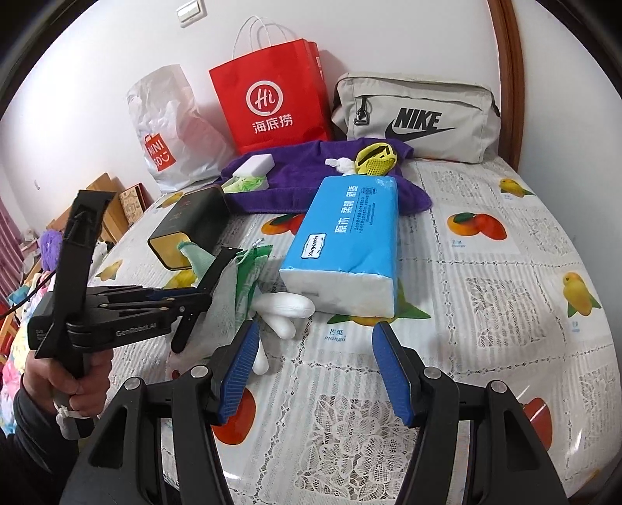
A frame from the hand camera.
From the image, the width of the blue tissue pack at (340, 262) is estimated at 85 mm.
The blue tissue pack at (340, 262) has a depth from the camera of 174 mm.
